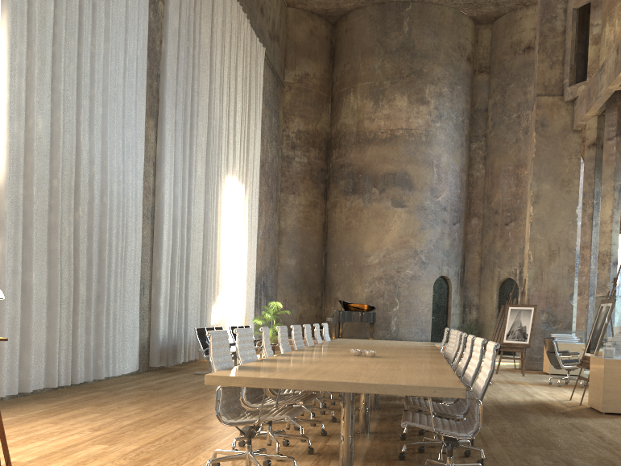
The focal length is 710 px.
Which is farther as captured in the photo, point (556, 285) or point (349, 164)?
point (349, 164)

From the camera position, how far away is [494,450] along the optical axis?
6.13m

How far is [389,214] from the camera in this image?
78.7 feet

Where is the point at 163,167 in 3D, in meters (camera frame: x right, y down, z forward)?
(-2.65, -1.16, 13.20)

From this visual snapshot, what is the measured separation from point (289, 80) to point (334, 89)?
1.82 meters

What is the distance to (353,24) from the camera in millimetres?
25543

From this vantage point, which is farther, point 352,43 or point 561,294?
point 352,43

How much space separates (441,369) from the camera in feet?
18.0

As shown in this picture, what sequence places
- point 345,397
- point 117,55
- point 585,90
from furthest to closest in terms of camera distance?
point 585,90 → point 117,55 → point 345,397

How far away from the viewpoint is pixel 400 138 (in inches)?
954

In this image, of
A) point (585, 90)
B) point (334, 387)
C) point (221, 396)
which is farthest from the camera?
point (585, 90)

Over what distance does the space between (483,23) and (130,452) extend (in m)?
23.8

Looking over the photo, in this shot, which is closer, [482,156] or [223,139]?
[223,139]

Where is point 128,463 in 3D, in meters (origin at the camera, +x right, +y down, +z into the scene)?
(-1.36, 1.70, 5.11)

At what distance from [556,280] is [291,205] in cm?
1069

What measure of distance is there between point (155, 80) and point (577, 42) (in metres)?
10.1

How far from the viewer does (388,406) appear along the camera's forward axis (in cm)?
891

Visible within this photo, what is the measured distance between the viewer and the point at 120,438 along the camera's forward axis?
606cm

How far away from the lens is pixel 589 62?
16.5 meters

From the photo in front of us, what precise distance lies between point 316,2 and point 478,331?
1233 centimetres

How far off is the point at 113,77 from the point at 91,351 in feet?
13.5

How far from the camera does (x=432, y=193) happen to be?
2415 centimetres

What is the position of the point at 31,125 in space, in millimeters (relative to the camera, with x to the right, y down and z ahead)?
(-3305, -1248, 8717)
